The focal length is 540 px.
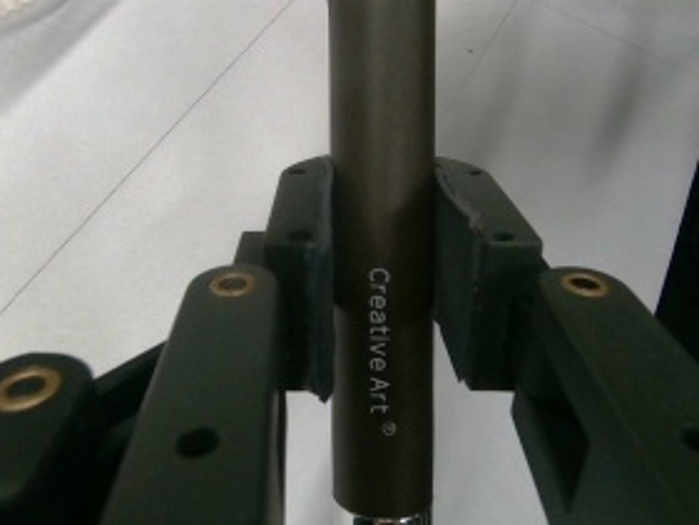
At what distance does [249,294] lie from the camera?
0.247ft

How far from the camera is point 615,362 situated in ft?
0.212

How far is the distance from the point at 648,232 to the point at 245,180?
165 mm

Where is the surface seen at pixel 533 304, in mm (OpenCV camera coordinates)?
(27, 6, 81)

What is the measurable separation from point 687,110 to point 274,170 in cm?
19.7

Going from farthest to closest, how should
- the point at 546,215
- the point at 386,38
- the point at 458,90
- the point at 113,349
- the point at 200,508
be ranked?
the point at 458,90 > the point at 546,215 > the point at 113,349 > the point at 386,38 > the point at 200,508

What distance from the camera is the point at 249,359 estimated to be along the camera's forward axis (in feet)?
0.210

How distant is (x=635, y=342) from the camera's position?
6.8 centimetres

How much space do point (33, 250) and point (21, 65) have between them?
0.289ft

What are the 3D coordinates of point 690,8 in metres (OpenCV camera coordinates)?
(0.183, -0.136, 0.288)

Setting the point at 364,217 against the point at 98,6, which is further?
the point at 98,6

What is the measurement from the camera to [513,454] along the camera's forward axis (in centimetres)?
17.9

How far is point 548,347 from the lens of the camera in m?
0.074

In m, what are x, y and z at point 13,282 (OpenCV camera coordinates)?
(-0.116, 0.007, 0.184)

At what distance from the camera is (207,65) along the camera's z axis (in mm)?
233

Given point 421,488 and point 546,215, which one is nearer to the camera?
point 421,488

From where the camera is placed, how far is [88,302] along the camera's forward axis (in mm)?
184

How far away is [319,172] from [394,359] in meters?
0.036

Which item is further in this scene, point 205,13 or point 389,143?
point 205,13

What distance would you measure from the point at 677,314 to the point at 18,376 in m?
0.271

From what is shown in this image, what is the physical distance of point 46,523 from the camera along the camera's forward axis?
0.164ft

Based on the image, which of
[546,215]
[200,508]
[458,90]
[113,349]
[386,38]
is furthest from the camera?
[458,90]

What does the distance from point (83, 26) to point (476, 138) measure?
180mm
